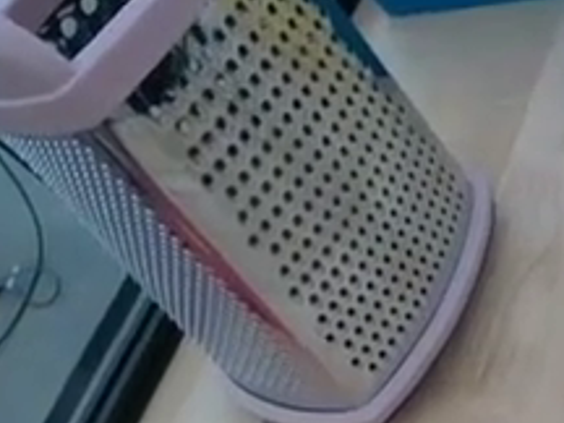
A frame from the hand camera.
point 45,364 minus point 364,95 depth:
1754 millimetres
camera range to point 280,74:
312 millimetres
point 526,348 range from camera:
373 millimetres
distance from point 53,283 to point 280,74:
2054 millimetres
point 541,152 → point 526,348 length:
121 millimetres
d(point 364,95, point 387,118):
18 millimetres
